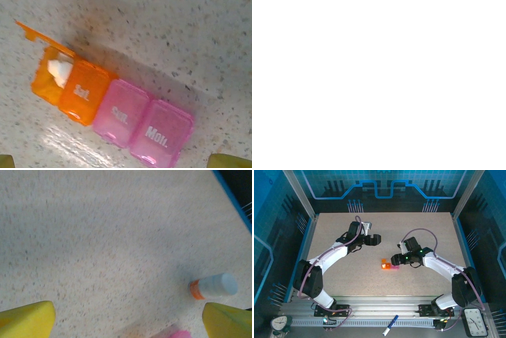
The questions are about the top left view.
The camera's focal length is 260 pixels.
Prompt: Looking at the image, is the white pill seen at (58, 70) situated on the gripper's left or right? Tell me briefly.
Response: I'm going with left.

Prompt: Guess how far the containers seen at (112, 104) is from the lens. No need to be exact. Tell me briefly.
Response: Looks like 0.17 metres.

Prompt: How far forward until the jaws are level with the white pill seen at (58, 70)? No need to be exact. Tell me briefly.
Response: 0.10 metres forward.

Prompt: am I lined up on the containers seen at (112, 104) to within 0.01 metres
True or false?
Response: False.

